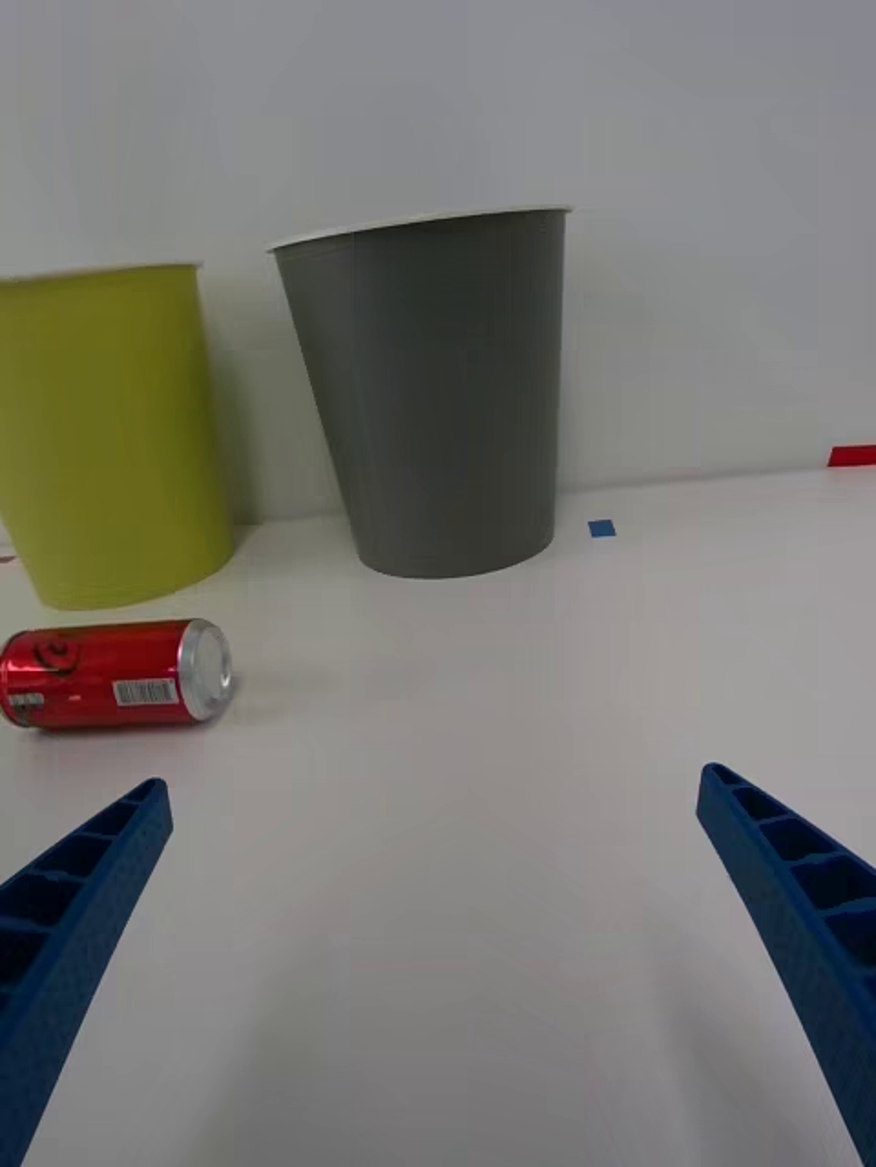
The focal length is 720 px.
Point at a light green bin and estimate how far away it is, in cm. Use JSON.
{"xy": [112, 434], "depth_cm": 48.2}
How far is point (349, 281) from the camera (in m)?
0.418
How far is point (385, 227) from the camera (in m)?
0.396
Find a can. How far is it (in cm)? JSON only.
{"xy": [112, 675], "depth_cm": 34.4}
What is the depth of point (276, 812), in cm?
29.8
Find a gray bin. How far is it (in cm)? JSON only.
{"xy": [438, 392], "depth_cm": 44.5}
